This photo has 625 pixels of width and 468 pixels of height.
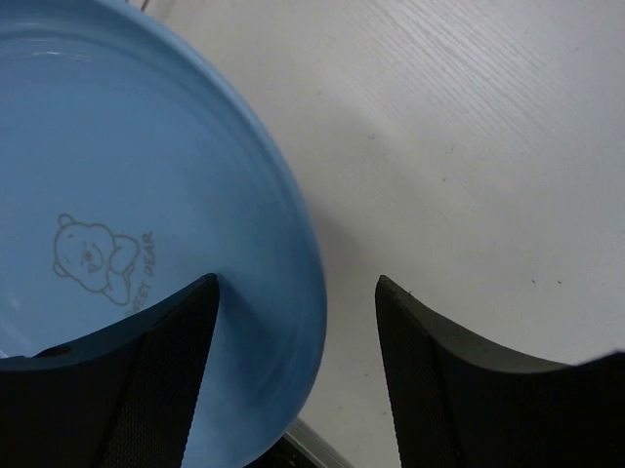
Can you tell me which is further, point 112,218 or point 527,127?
point 527,127

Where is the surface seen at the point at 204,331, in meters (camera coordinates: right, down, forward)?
(-0.037, 0.031, 0.129)

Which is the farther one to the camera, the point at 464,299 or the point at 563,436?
the point at 464,299

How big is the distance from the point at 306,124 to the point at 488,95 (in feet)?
0.542

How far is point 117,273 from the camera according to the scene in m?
0.165

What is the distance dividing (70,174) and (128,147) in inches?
1.22

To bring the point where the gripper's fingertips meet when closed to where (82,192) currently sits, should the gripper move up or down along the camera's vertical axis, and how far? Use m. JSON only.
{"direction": "up", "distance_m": 0.036}

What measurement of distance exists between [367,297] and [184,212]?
283 millimetres

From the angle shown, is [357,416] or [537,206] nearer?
[537,206]

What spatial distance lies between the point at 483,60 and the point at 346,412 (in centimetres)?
39.1

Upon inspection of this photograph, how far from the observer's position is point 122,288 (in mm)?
167

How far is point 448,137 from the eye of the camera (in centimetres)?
34.5

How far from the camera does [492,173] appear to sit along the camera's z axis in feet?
1.126

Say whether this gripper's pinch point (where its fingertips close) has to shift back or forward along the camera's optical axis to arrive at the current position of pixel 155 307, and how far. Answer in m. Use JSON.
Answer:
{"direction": "back", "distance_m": 0.045}

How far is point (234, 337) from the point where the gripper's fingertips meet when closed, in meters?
0.038

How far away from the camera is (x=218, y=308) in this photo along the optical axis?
0.157m

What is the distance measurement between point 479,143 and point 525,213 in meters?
0.076

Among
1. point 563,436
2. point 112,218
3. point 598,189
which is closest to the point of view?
point 563,436

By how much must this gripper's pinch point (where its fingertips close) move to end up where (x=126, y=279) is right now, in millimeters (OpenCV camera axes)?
(-75, 1, 16)

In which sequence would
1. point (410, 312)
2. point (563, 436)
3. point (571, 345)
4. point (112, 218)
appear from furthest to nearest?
point (571, 345) > point (112, 218) > point (410, 312) > point (563, 436)

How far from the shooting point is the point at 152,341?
88 mm

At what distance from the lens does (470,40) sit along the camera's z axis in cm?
32.1

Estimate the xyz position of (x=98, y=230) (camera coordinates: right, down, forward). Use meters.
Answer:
(-0.091, -0.004, 0.160)

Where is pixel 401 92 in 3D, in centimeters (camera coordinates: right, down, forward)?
(8.1, -13.4, 34.4)

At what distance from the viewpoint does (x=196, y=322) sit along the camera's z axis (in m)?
0.121

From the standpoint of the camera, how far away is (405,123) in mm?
350

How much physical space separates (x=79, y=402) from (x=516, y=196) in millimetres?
365
